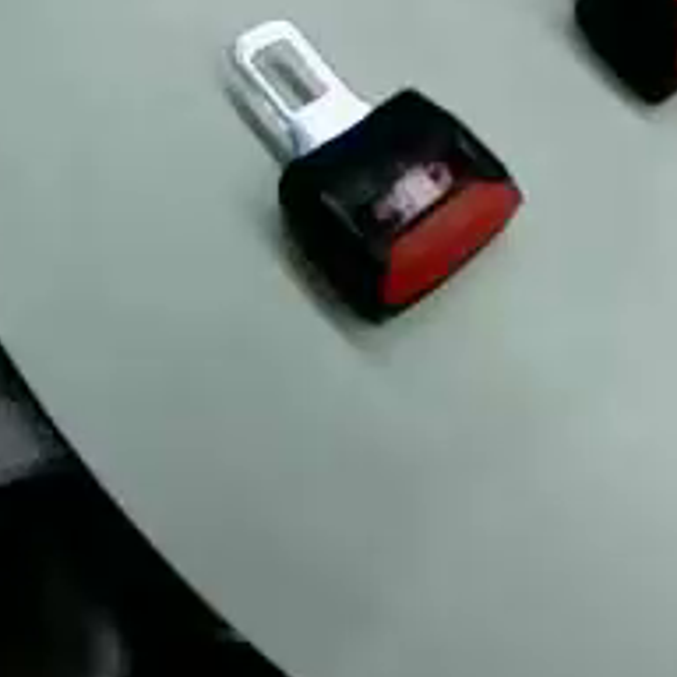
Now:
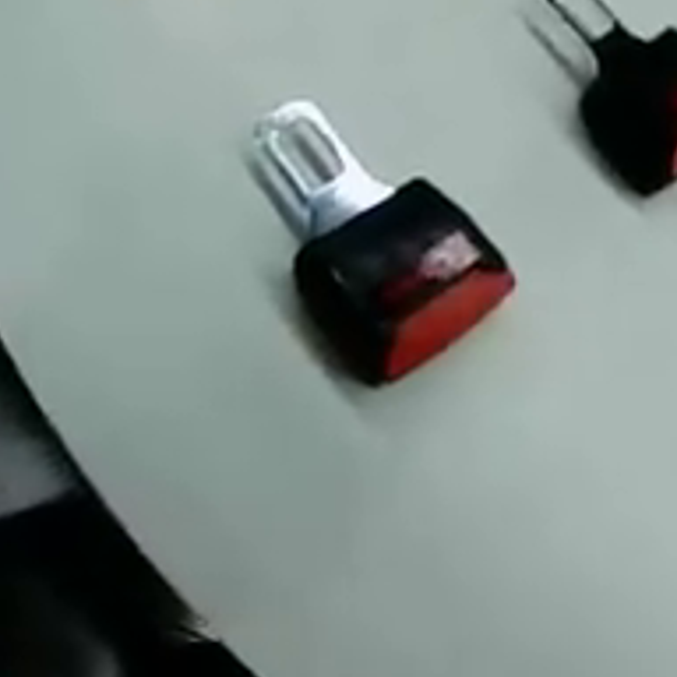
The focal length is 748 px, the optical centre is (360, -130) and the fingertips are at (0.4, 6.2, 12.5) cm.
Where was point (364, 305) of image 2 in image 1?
[357, 229]
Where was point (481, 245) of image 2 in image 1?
[481, 157]
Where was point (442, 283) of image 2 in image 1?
[441, 202]
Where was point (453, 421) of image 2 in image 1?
[457, 354]
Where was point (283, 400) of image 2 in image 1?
[278, 346]
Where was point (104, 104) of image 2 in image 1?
[73, 43]
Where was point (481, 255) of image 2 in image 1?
[482, 169]
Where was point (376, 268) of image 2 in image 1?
[367, 188]
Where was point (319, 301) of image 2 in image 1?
[309, 231]
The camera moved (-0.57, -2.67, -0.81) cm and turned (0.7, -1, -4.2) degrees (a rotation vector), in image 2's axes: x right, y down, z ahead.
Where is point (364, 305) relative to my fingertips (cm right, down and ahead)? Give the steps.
Same point in image 1: (357, 229)
Lens distortion: too large to triangulate
Depth: about 16.8 cm
Right of the camera: about 0.1 cm
Down from the camera: about 11.1 cm
Offset = (right, down, depth) - fingertips = (0.1, 11.1, 16.8) - (0.4, 6.2, 12.5) = (-0.3, 4.9, 4.3) cm
If I closed now, would that point be between the fingertips? no
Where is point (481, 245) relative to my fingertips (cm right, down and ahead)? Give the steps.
Same point in image 1: (481, 157)
Lens distortion: too large to triangulate
Depth: about 18.3 cm
Right of the camera: about 3.3 cm
Down from the camera: about 10.2 cm
Offset = (right, down, depth) - fingertips = (3.3, 10.2, 18.3) - (0.4, 6.2, 12.5) = (2.9, 4.0, 5.8) cm
If I closed now, would that point be between the fingertips? no
